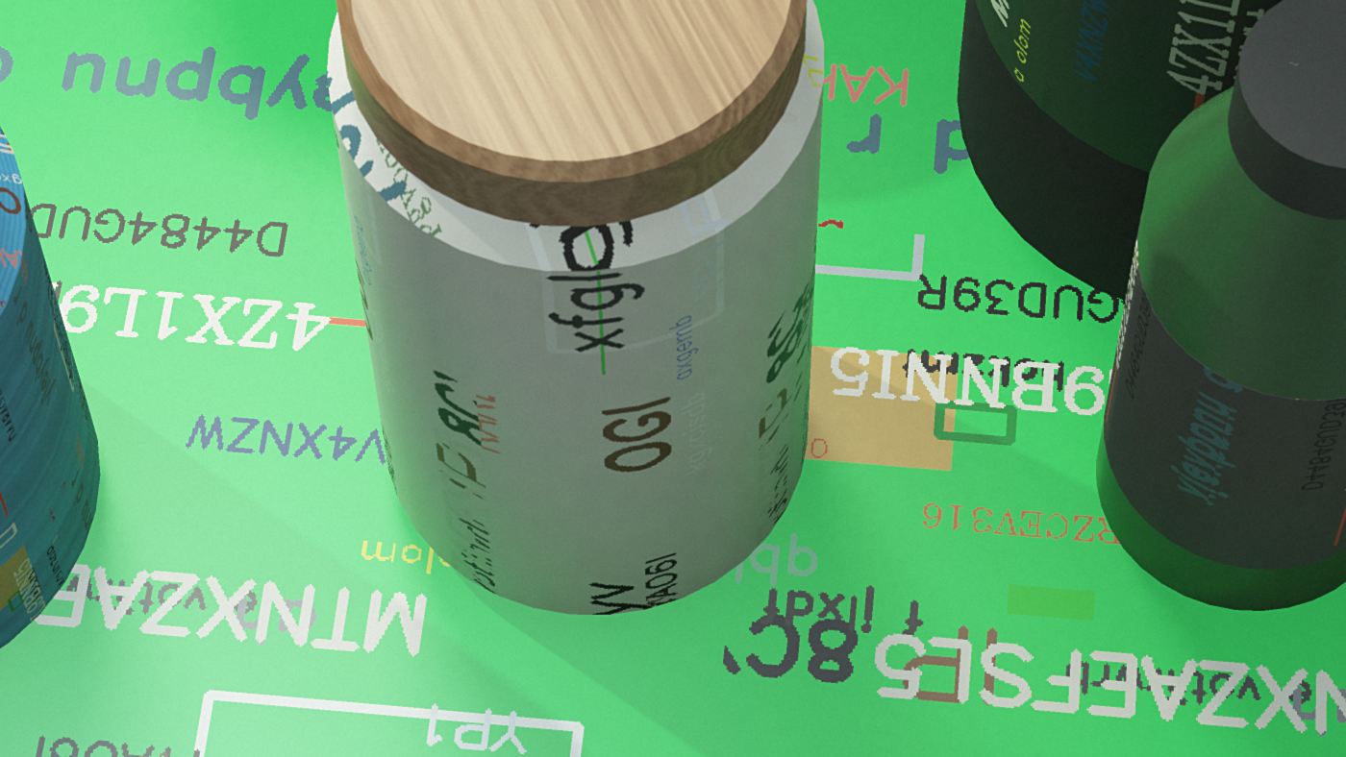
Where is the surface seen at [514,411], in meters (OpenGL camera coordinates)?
(-0.023, -0.005, -0.546)

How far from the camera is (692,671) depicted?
0.60 m

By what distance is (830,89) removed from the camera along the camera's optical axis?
65.8 cm

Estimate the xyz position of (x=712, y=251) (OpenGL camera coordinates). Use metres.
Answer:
(0.005, 0.017, -0.516)

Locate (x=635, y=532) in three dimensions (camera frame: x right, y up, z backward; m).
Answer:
(-0.006, -0.024, -0.578)

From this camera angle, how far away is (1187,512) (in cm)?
58.7

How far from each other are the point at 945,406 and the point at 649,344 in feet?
0.36

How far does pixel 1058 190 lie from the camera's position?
621mm

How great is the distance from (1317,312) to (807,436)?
108mm

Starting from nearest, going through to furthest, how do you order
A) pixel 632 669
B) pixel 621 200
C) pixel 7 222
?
pixel 621 200
pixel 7 222
pixel 632 669

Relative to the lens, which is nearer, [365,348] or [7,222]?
[7,222]

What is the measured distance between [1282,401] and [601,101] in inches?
4.57

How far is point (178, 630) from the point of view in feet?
1.99

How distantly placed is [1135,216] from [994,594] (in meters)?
0.07

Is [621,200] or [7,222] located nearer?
[621,200]

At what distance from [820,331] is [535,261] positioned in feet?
0.43

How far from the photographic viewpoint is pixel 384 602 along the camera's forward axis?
0.61 metres

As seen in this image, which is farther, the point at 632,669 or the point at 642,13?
the point at 632,669

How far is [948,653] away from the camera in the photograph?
1.983ft

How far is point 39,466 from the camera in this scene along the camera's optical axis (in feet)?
1.89

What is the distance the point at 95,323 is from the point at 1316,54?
22.1 cm

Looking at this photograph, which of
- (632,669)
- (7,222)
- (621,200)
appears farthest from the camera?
(632,669)

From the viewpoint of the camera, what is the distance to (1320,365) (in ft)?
1.77
